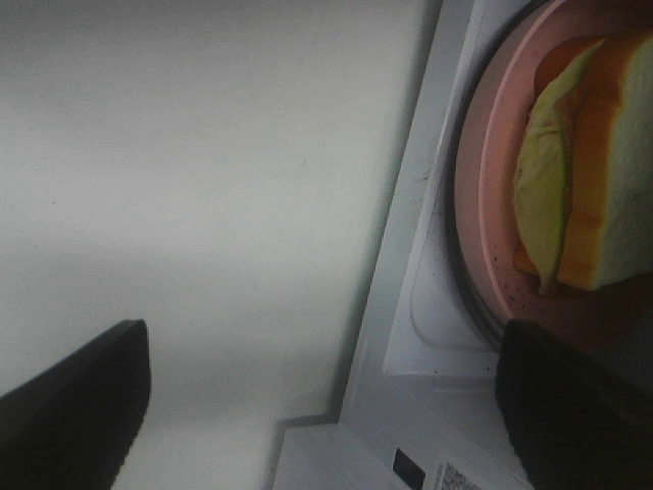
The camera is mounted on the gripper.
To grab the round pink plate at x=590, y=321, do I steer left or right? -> right
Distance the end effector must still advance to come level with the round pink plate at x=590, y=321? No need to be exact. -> about 162 mm
